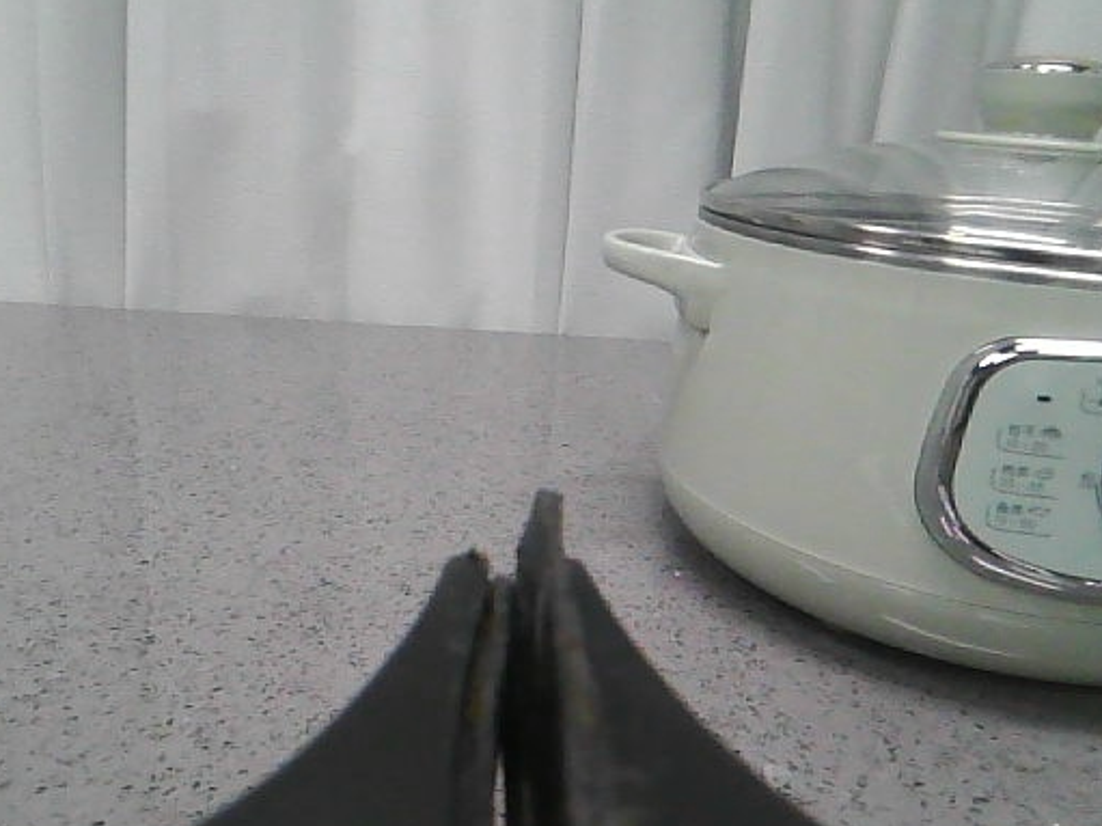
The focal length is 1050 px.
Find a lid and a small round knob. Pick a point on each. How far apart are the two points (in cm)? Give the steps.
Lid: at (1021, 225), depth: about 30.8 cm
Small round knob: at (1029, 95), depth: about 37.2 cm
Gap across the image: about 6.4 cm
Depth gap = 37.2 - 30.8 = 6.4 cm
Distance = sqrt(gap across the image^2 + depth gap^2) = sqrt(6.4^2 + 6.4^2) = 9.1 cm
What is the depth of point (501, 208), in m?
0.766
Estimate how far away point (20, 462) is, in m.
0.476
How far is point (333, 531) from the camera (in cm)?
42.5
